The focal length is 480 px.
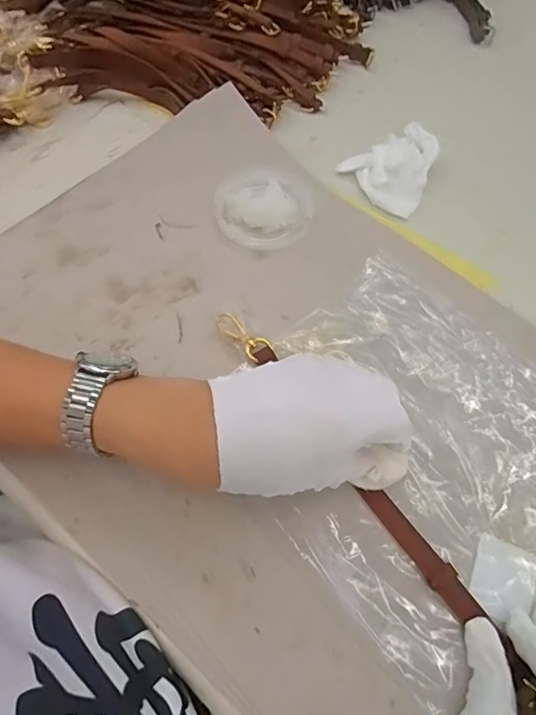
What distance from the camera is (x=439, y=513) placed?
348mm

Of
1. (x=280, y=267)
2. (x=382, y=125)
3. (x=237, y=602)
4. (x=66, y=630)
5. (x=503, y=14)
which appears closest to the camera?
(x=66, y=630)

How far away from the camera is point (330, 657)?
30.3 cm

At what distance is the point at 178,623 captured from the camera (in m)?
0.311

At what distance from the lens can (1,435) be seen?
0.335 m

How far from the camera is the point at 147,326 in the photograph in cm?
42.9

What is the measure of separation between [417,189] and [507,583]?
1.229 feet

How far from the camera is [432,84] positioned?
61.1 cm

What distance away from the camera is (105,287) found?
446 mm

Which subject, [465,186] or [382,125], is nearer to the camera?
[465,186]

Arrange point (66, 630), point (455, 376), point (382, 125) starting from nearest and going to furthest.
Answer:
1. point (66, 630)
2. point (455, 376)
3. point (382, 125)

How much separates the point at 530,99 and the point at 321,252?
1.227 ft

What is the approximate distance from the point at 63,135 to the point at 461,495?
574mm

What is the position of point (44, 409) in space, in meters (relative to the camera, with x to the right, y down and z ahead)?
(-0.159, 0.037, 0.340)

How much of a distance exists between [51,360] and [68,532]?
0.394 feet

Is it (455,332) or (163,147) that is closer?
(455,332)

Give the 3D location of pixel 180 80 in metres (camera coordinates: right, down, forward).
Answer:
(-0.107, -0.339, 0.585)

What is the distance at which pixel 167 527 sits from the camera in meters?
0.340

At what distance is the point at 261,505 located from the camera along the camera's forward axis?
0.346 metres

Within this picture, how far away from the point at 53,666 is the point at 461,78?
2.410 ft

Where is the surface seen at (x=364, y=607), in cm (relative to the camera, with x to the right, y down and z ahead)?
(6.5, 16.7, 32.0)

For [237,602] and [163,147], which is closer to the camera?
[237,602]

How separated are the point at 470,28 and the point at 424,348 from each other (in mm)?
519
